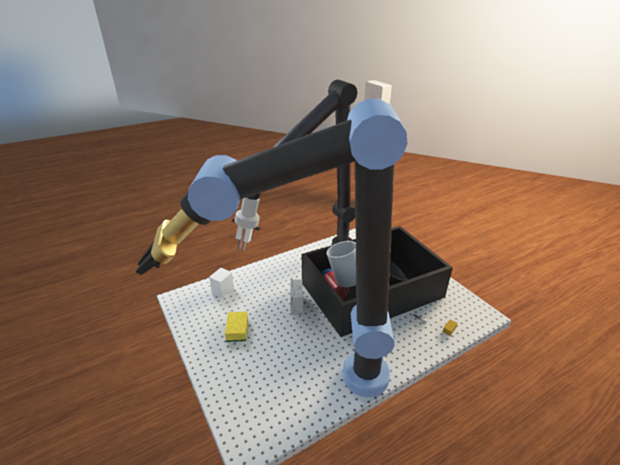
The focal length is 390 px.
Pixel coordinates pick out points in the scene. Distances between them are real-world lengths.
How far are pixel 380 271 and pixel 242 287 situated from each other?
0.631 metres

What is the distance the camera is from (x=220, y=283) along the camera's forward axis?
1203 millimetres

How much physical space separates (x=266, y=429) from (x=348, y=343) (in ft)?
1.044

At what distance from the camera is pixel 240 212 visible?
3.828 feet

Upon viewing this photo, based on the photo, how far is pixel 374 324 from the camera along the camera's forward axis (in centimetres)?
84.4

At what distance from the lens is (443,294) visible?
1.229 meters

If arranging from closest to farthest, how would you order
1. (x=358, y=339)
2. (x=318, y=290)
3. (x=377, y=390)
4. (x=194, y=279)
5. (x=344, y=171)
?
(x=358, y=339)
(x=377, y=390)
(x=318, y=290)
(x=344, y=171)
(x=194, y=279)

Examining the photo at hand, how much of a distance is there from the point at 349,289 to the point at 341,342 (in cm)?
22.0

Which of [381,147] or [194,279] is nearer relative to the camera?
[381,147]

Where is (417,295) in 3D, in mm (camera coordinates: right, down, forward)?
(318, 187, 1168)

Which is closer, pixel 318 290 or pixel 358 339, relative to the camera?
pixel 358 339

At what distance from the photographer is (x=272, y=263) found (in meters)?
1.385

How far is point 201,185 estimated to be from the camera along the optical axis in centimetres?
67.9

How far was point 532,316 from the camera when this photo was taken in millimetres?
2156

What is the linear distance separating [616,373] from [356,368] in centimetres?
163.4

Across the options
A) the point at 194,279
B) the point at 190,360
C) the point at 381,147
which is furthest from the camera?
the point at 194,279

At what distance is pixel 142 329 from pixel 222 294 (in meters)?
1.080

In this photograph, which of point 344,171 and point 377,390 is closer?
point 377,390

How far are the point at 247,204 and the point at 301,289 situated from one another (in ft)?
0.972

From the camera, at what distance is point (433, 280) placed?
3.831 feet

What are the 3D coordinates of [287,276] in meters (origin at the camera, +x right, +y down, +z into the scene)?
(-0.074, 0.148, 1.328)

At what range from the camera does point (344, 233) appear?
1407mm

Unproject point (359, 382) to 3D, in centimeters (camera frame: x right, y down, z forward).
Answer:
(11.9, 35.8, 94.0)
